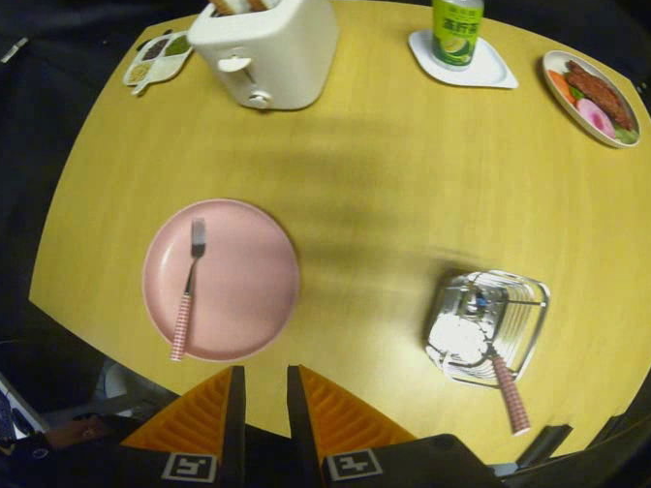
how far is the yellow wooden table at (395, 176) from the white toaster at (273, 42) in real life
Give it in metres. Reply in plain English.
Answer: Just about 0.213 metres.
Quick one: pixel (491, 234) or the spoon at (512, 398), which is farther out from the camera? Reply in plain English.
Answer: Pixel (491, 234) is the more distant one.
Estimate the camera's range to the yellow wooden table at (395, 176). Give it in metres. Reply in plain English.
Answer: Looks like 0.353 metres.
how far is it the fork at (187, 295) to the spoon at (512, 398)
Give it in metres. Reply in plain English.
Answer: ~0.362 metres
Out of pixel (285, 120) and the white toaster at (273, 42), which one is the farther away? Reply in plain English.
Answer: Pixel (285, 120).
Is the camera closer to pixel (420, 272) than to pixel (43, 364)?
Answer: yes
